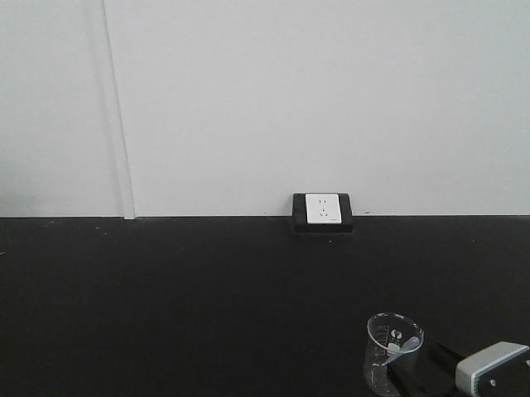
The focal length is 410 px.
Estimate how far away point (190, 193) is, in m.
1.07
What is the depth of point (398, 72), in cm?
95.9
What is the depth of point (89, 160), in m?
1.04
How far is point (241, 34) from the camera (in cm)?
91.4
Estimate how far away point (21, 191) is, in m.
1.07
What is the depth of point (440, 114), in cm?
100.2
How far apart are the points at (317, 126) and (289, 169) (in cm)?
13.1
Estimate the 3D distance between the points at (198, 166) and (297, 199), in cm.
26.9
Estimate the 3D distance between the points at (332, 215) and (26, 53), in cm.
81.3
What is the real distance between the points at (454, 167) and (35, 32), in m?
1.06
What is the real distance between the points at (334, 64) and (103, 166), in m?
0.63
